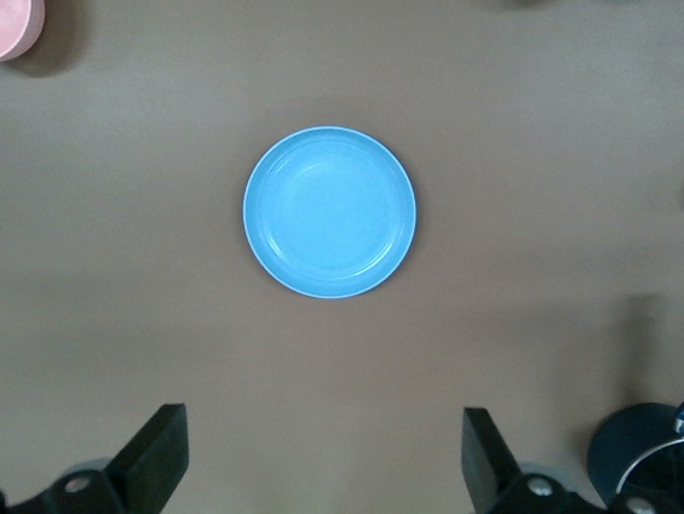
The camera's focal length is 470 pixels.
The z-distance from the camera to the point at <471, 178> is 0.547 m.
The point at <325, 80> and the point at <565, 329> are 0.423 m apart.
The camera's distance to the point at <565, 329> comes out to 0.580 m.
